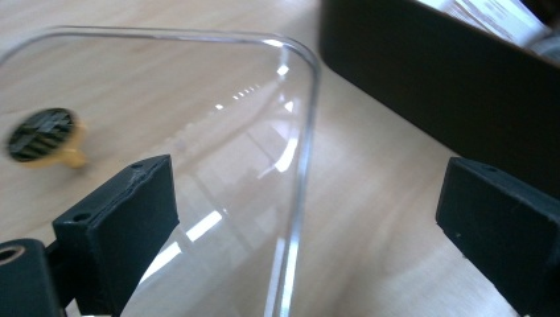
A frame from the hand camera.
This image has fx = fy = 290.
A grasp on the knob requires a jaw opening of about 0.033 m.
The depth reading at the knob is 0.136 m.
